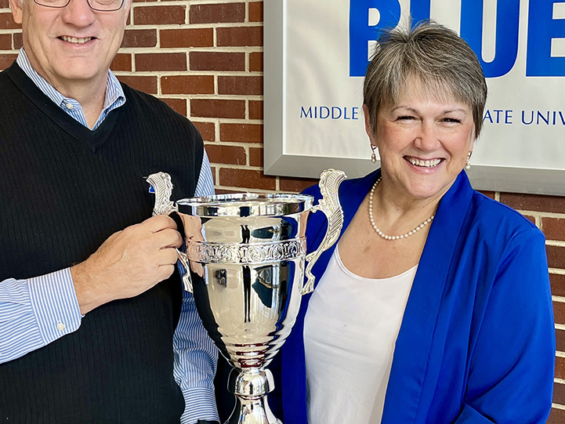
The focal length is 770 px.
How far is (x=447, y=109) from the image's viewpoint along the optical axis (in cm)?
147

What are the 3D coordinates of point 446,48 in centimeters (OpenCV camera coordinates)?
(30, -30, 146)

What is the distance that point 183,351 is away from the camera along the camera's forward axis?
1707 millimetres

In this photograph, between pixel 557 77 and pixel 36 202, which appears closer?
pixel 36 202

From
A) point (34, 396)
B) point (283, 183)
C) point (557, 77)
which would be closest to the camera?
point (34, 396)

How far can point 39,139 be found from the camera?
4.95 ft

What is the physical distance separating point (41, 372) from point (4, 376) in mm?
70

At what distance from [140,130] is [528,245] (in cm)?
81

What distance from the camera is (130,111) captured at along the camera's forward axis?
165 centimetres

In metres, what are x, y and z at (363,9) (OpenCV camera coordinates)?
(0.25, -0.61, 2.35)

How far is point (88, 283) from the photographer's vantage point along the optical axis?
137 cm

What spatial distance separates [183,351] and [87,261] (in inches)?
16.4

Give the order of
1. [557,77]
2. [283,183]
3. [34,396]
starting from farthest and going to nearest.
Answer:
[283,183] → [557,77] → [34,396]

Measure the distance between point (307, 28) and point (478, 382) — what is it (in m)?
1.40

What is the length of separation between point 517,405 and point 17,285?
0.91m

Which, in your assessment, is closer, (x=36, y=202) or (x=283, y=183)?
(x=36, y=202)

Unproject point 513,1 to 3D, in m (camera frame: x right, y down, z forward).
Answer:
(0.62, -0.57, 2.13)

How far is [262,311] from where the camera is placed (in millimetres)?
1368

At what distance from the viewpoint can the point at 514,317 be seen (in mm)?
1372

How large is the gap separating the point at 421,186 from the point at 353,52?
0.99 metres

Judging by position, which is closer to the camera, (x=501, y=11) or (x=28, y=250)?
(x=28, y=250)

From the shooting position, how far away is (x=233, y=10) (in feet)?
8.44

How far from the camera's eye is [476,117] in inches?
59.3
